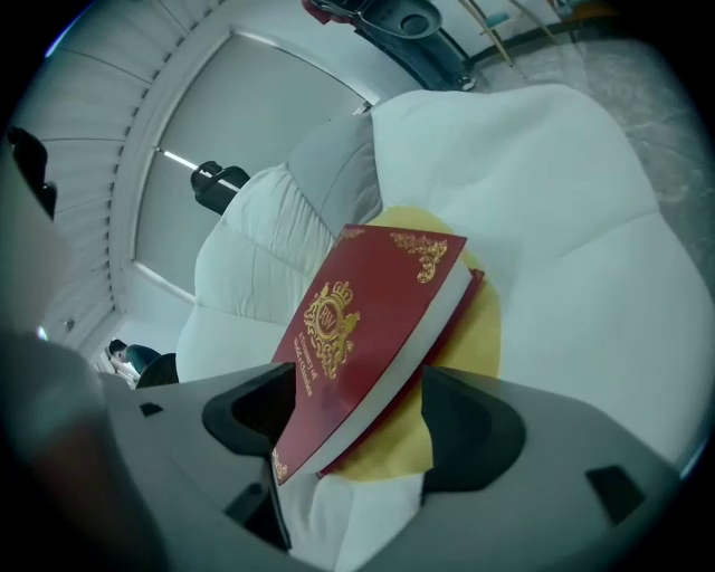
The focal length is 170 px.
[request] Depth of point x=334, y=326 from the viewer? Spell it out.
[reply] fifteen centimetres
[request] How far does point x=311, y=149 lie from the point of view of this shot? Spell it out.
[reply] thirty-four centimetres
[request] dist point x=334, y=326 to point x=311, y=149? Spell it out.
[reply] forty-three centimetres
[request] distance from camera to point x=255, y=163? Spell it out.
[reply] one hundred fifty-seven centimetres
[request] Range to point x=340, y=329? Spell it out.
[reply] fifteen centimetres
